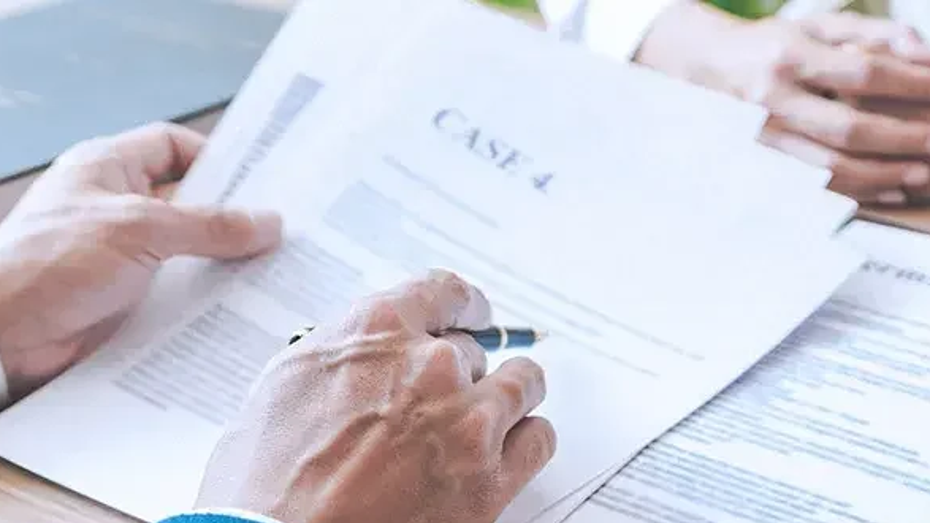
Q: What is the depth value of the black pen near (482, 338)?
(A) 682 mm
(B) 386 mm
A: A
